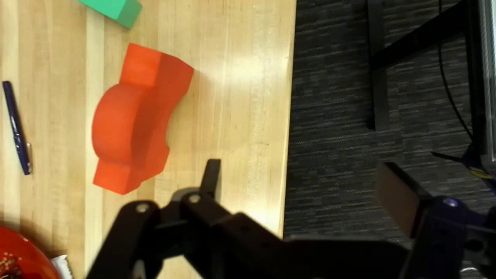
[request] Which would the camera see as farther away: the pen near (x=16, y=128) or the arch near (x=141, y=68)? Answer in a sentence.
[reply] Of the two, the pen near (x=16, y=128) and the arch near (x=141, y=68), the farther is the pen.
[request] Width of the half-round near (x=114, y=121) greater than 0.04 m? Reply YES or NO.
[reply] YES
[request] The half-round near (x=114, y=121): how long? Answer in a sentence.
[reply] The longest visible dimension of the half-round near (x=114, y=121) is 0.147 m.
